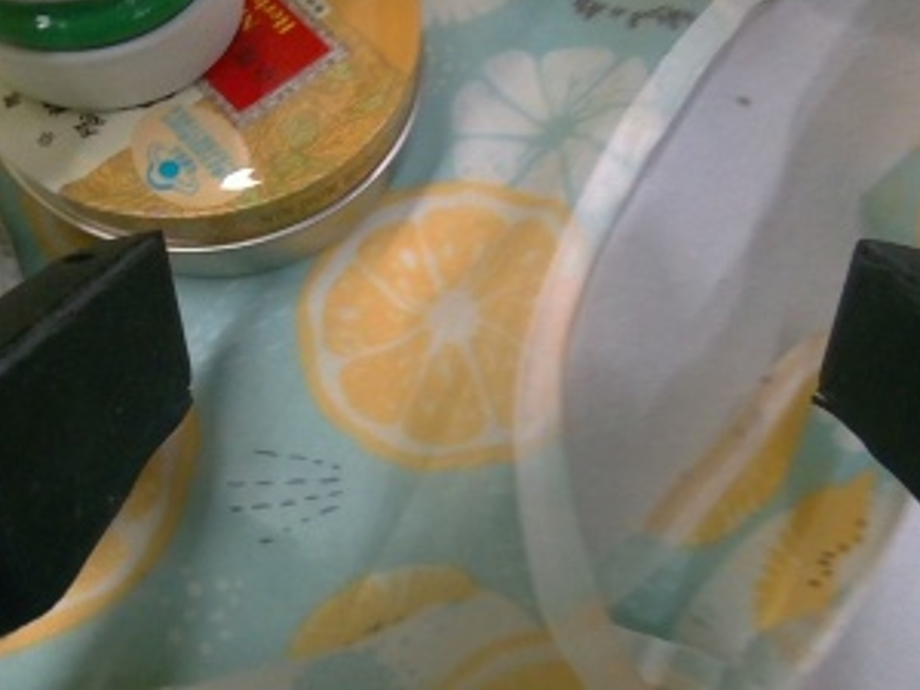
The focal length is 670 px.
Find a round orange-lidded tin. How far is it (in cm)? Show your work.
Position in the image: (246, 164)
Edge pixels: (27, 191), (418, 57)
Apparent span = √((418 - 27)² + (191 - 57)²) = 413 px
Actual span ≈ 6.1 cm
Distance from the camera = focal length · actual span / apparent span = 670 · 6.1 / 413 = 9.9 cm
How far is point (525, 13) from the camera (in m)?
0.136
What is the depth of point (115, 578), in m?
0.096
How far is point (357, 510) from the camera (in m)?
0.102
